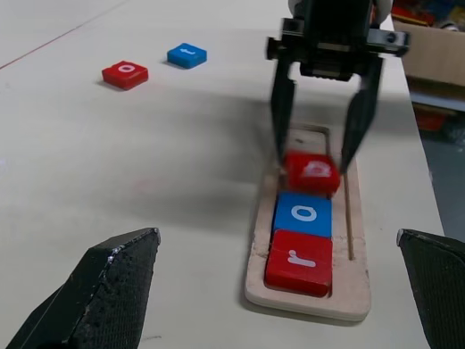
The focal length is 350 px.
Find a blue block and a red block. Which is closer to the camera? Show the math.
Blue block: pixel (302, 213), depth ≈ 20.0 cm
Red block: pixel (299, 262), depth ≈ 17.3 cm
Compare the depths: 17.3 < 20.0
Closer to the camera: red block
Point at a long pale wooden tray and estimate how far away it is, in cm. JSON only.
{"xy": [347, 303], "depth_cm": 16.5}
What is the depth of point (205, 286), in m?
0.172
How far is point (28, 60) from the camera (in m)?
0.343
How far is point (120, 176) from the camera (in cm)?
22.8
